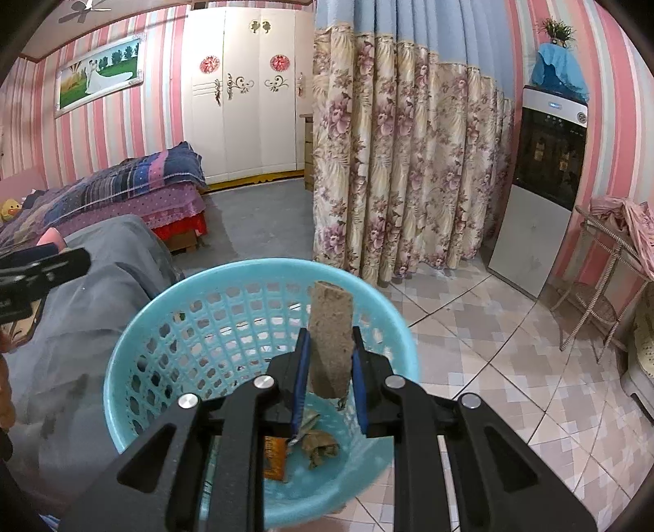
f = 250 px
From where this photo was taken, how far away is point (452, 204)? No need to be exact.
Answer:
Around 93 cm
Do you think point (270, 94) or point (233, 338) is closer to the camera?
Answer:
Point (233, 338)
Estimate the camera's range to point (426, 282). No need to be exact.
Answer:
Around 111 cm
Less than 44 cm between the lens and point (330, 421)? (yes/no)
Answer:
Yes
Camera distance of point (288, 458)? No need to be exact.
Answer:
Around 27 cm
